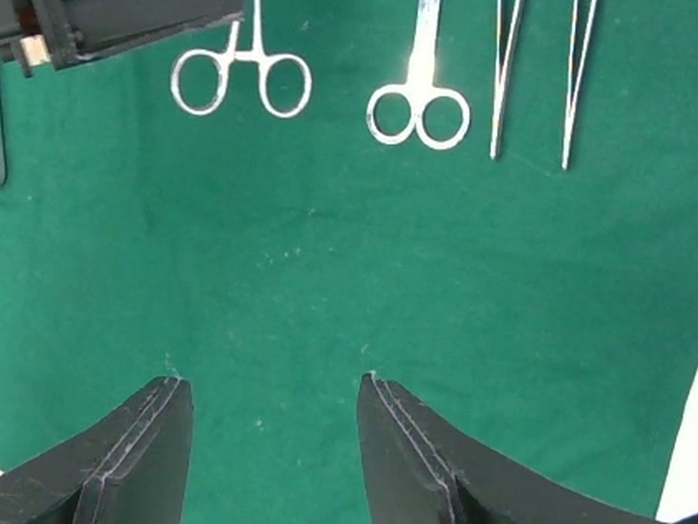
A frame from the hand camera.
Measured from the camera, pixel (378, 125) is 347 millimetres away.
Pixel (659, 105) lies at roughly 292 millimetres from the camera.
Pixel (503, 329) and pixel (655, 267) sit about 74 millimetres from each other.
